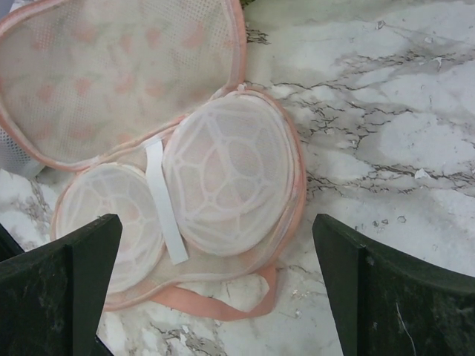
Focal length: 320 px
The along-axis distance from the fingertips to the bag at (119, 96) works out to 229 mm.
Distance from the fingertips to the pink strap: 194 mm.
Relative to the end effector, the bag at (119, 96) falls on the left.
